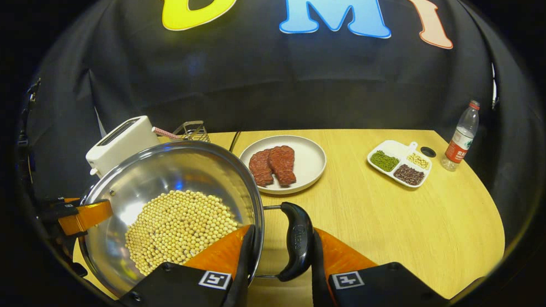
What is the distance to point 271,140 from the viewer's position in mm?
486

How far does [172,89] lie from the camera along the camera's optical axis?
0.55 metres

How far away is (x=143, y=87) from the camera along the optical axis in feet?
1.79

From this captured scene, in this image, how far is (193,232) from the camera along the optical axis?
0.564 ft

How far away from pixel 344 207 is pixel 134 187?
1.196 feet

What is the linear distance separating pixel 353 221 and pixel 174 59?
0.74 metres

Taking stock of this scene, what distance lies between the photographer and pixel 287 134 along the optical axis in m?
0.56

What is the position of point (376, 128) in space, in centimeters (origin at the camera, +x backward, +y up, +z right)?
(-54.6, 10.3, 36.6)

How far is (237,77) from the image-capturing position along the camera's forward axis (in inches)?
20.09

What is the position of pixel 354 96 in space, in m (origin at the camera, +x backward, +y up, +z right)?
(-0.498, 0.207, 0.259)

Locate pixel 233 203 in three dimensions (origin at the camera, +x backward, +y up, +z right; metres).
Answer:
(-0.193, -0.064, -0.046)

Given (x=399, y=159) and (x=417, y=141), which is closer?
(x=399, y=159)

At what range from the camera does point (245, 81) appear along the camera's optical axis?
517 millimetres

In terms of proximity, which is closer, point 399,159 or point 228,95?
point 399,159

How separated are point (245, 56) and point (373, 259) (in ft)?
2.10

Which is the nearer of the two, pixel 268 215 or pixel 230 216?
pixel 230 216

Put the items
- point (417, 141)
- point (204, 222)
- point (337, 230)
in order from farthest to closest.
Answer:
1. point (417, 141)
2. point (337, 230)
3. point (204, 222)

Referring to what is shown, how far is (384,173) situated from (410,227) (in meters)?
0.15

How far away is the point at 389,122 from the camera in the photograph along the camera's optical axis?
0.52m

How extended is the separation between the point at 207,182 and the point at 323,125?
46.6cm

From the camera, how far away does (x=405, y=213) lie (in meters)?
0.25

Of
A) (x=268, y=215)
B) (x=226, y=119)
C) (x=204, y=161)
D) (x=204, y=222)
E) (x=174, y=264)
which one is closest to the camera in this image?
(x=174, y=264)

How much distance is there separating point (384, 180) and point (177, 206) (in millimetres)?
401
